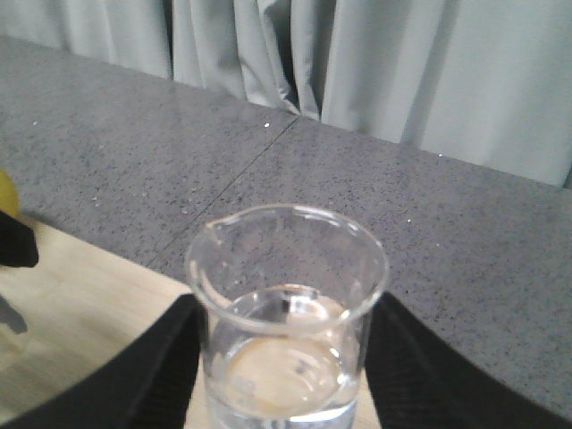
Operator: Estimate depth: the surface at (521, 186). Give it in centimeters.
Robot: 48.5 cm
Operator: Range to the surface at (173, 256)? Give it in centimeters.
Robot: 35.2 cm
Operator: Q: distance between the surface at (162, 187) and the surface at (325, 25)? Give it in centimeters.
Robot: 26.0 cm
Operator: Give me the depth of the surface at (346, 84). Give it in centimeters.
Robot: 52.3 cm
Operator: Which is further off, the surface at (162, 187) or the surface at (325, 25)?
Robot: the surface at (325, 25)
